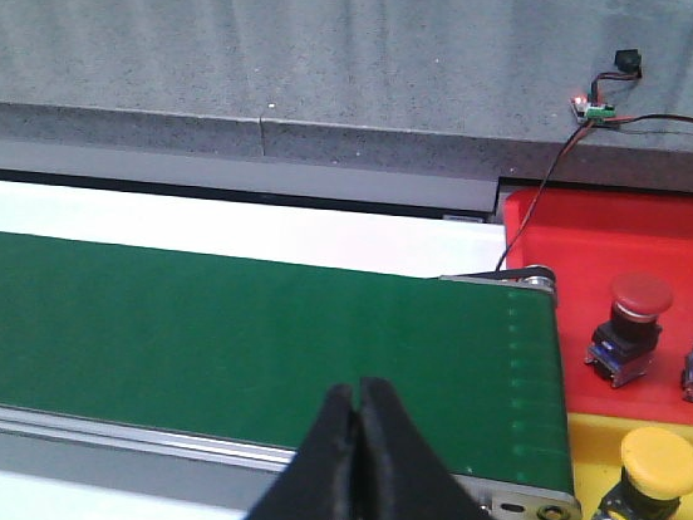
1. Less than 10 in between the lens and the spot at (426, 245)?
nope
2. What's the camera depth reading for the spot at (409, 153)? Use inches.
about 21.9 in
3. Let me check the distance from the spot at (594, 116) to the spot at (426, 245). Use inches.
about 7.1 in
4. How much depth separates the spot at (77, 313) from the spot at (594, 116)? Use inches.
about 4.9 in
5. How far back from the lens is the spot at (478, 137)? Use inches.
about 21.0 in
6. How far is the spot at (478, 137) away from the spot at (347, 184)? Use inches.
about 5.4 in
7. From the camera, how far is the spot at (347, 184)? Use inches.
about 23.8 in
